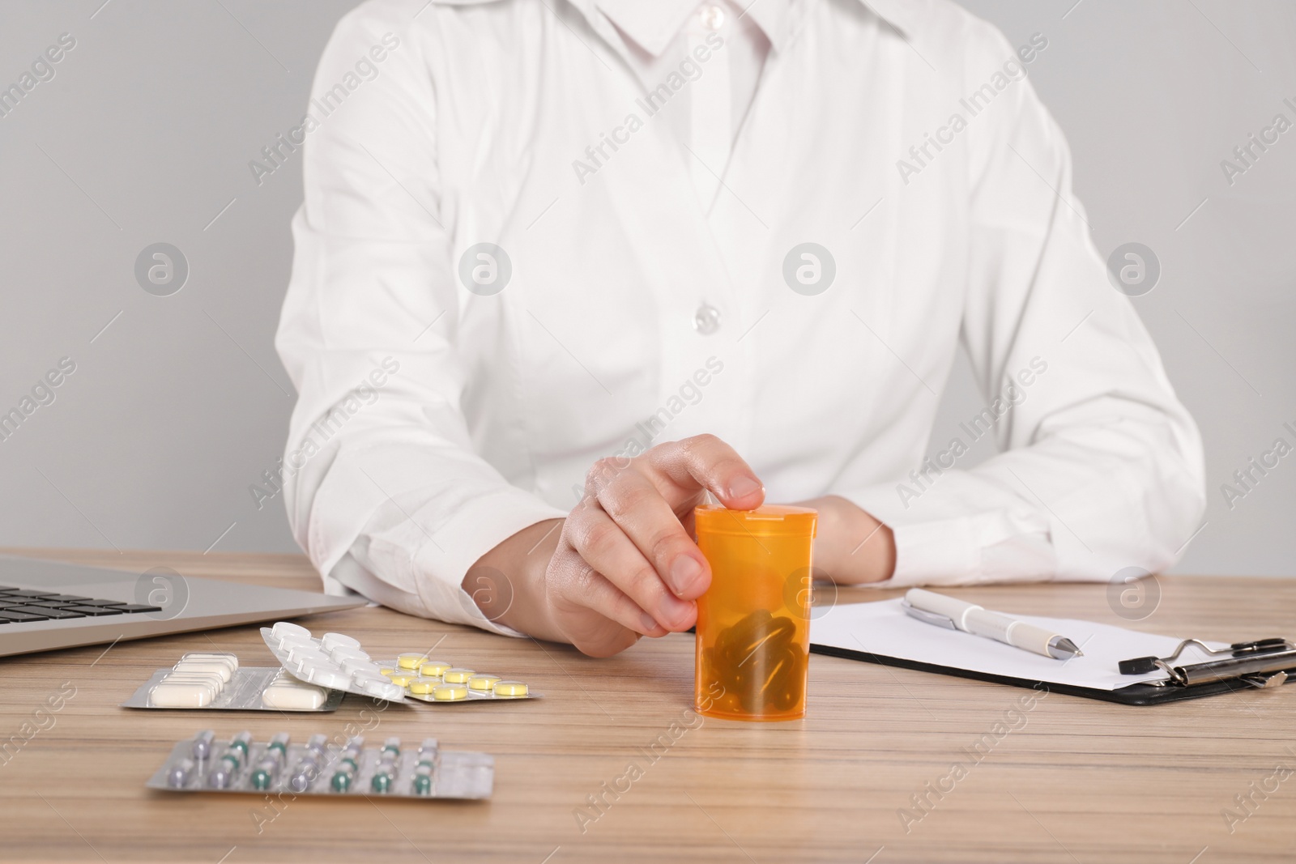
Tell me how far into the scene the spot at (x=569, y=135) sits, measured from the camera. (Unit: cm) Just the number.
97.6
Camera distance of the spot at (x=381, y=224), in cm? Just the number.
91.6
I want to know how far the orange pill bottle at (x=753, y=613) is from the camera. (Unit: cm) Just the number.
54.1
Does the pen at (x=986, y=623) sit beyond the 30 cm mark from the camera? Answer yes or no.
Yes.
